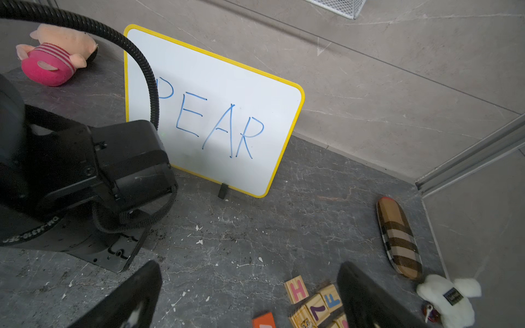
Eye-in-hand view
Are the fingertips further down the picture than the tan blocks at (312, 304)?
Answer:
no
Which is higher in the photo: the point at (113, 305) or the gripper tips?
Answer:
the gripper tips
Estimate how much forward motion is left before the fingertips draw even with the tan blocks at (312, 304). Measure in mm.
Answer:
108 mm
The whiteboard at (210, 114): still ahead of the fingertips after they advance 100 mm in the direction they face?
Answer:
yes
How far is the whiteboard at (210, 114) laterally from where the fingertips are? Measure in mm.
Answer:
left by 77 mm
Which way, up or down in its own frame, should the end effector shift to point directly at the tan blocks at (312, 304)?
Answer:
down
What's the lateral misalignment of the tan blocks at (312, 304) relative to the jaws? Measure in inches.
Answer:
right by 3.7 in
